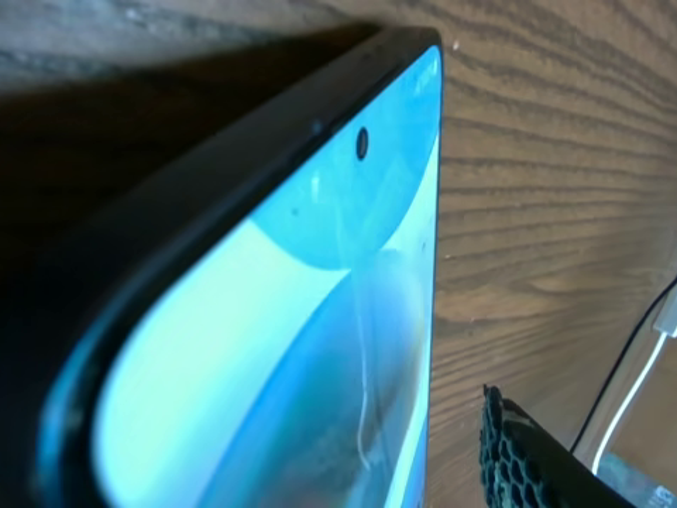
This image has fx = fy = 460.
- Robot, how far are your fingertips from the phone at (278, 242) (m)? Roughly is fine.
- 0.06 m
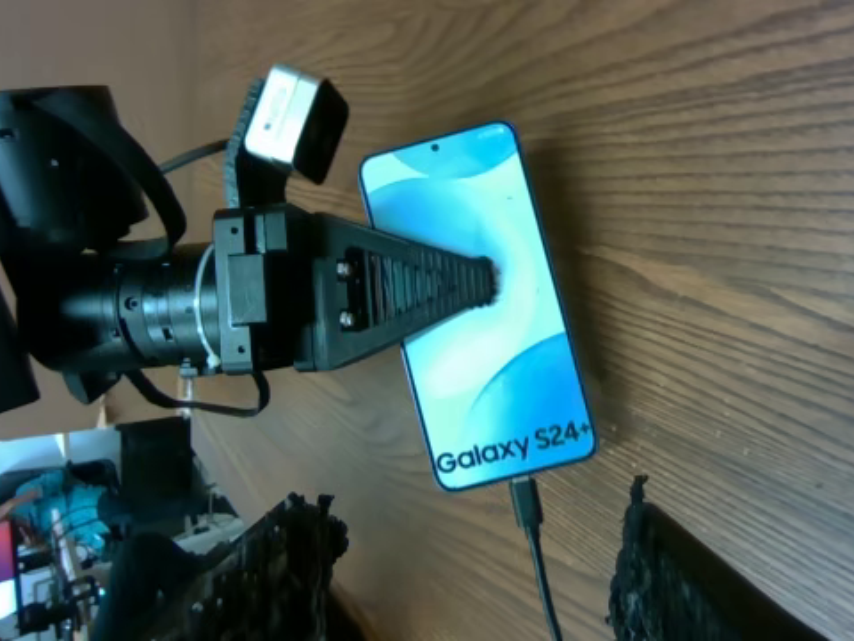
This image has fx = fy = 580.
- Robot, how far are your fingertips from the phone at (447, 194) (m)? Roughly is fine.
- 0.19 m
